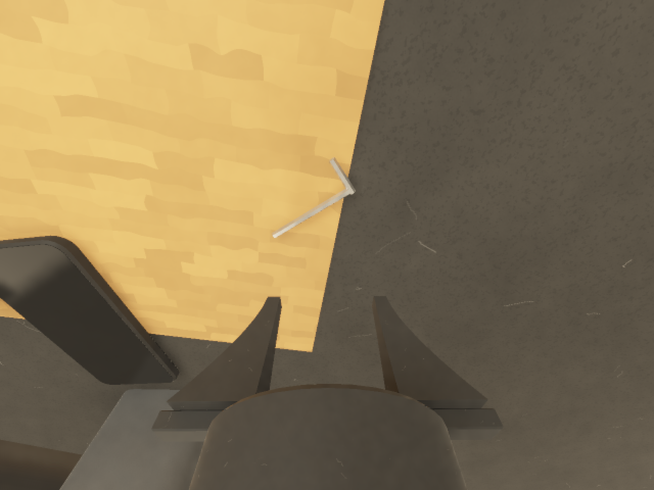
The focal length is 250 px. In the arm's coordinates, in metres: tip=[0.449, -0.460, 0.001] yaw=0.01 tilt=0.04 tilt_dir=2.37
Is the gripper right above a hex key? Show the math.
Hex key: pixel (323, 205)
Where the gripper would land: (328, 263)
Offset right in the picture ≈ -0.003 m
Offset up in the picture ≈ 0.041 m
Picture right, in the arm's axes = (cos(yaw), sin(yaw)) = (cos(0.01), sin(0.01)) = (1.000, 0.010)
Picture up, in the arm's axes = (-sin(yaw), cos(yaw)) = (-0.010, 1.000)
Move = offset right × picture right + offset up × picture up = -0.003 × (1.000, 0.010) + 0.041 × (-0.010, 1.000) = (-0.003, 0.041) m
Goal = tip + move = (0.449, -0.460) + (-0.003, 0.041) = (0.446, -0.419) m
Distance to move = √((-0.003)² + 0.041²) = 0.041 m
Lined up (within 0.02 m)? 0.041 ≥ 0.02, so no
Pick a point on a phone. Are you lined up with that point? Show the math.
Phone: pixel (80, 311)
Where the gripper would land: (328, 263)
Offset right in the picture ≈ -0.174 m
Offset up in the picture ≈ -0.040 m
Picture right, in the arm's axes = (cos(yaw), sin(yaw)) = (cos(0.01), sin(0.01)) = (1.000, 0.010)
Picture up, in the arm's axes = (-sin(yaw), cos(yaw)) = (-0.010, 1.000)
Move = offset right × picture right + offset up × picture up = -0.174 × (1.000, 0.010) + (-0.040) × (-0.010, 1.000) = (-0.174, -0.042) m
Goal = tip + move = (0.449, -0.460) + (-0.174, -0.042) = (0.275, -0.502) m
Distance to move = √((-0.174)² + (-0.042)²) = 0.179 m
Lined up (within 0.02 m)? 0.179 ≥ 0.02, so no
